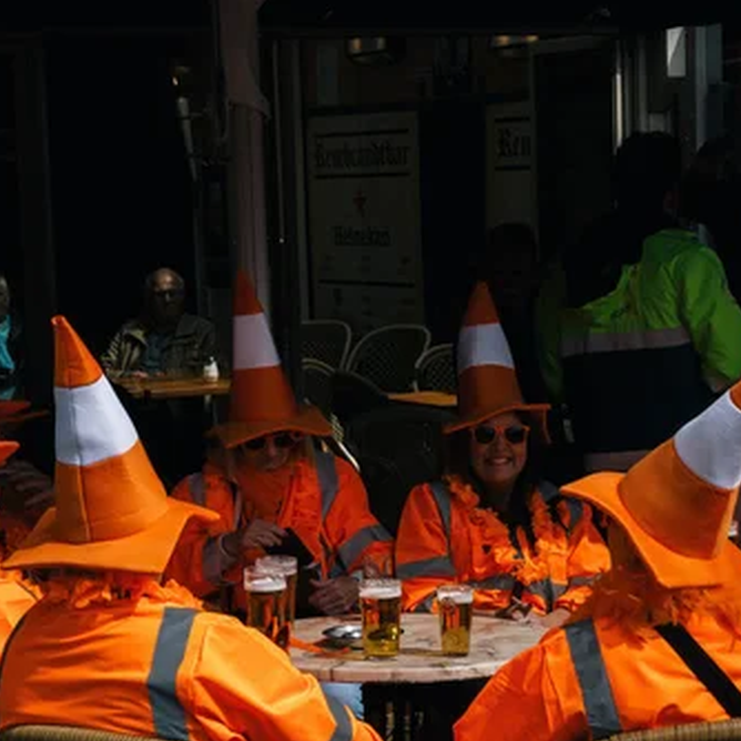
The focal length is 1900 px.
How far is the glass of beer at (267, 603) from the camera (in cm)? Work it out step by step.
Endpoints: (276, 567), (279, 647)
Actual size ~ 17.7 cm
Size in pixels = sqrt((279 - 276)**2 + (647 - 567)**2) = 80 px
Distance = focal length * actual size / size in pixels = 1900 * 17.7 / 80 = 420.4 cm
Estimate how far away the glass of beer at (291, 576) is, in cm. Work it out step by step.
Endpoints: (256, 560), (294, 619)
Actual size ~ 16.0 cm
Size in pixels = sqrt((294 - 256)**2 + (619 - 560)**2) = 70 px
Distance = focal length * actual size / size in pixels = 1900 * 16.0 / 70 = 434.3 cm
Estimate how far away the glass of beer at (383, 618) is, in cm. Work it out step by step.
Endpoints: (380, 577), (380, 658)
Actual size ~ 17.4 cm
Size in pixels = 658 - 577 = 81 px
Distance = focal length * actual size / size in pixels = 1900 * 17.4 / 81 = 408.1 cm
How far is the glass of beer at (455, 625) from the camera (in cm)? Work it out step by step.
Endpoints: (455, 584), (455, 657)
Actual size ~ 15.4 cm
Size in pixels = 657 - 584 = 73 px
Distance = focal length * actual size / size in pixels = 1900 * 15.4 / 73 = 400.8 cm
